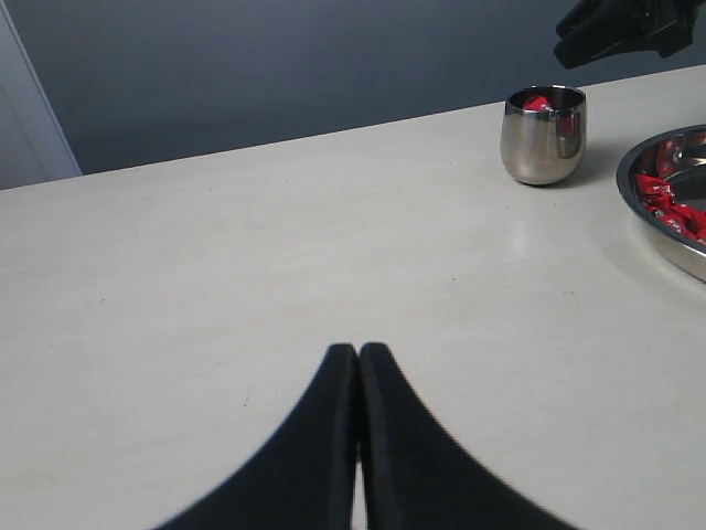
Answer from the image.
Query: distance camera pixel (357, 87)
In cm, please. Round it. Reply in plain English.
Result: Its depth is about 92 cm.
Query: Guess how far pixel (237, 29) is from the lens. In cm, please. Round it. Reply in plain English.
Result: The camera is 84 cm from pixel (237, 29).
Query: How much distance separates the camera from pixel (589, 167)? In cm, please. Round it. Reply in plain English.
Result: About 56 cm from the camera.
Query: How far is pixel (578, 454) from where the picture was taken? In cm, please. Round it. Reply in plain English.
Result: I'd say 30 cm.
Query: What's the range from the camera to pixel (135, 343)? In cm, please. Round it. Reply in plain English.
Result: It's about 41 cm away.
